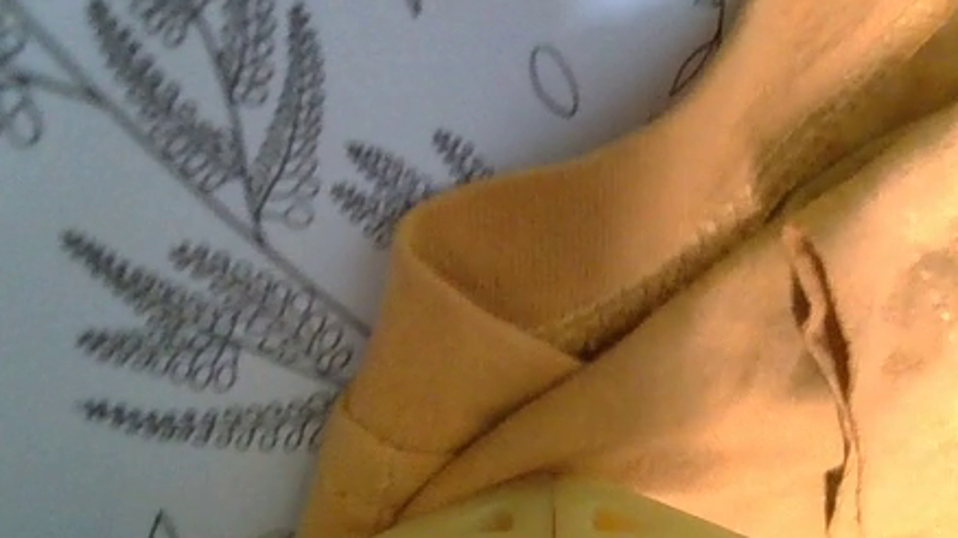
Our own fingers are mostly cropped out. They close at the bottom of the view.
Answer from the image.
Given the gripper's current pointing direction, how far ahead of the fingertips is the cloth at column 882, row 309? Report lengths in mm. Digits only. 18
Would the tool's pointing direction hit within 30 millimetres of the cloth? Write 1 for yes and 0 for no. 0
